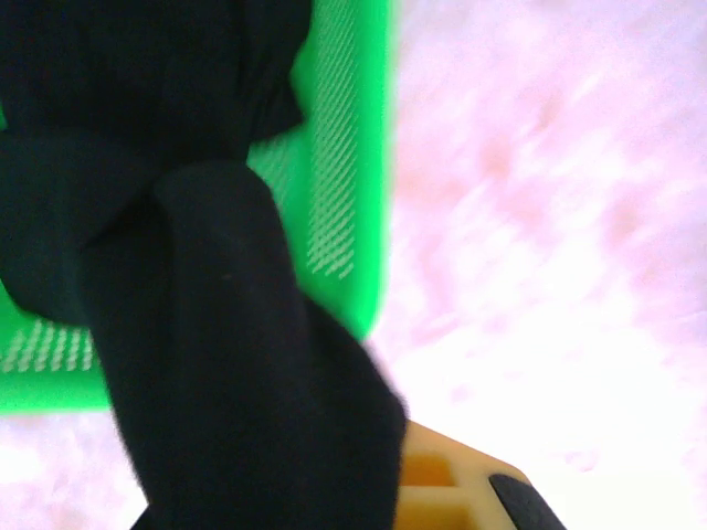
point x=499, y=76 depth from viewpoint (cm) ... 34.2
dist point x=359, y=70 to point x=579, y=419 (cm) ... 34.1
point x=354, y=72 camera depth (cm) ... 23.5
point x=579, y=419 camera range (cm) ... 37.6
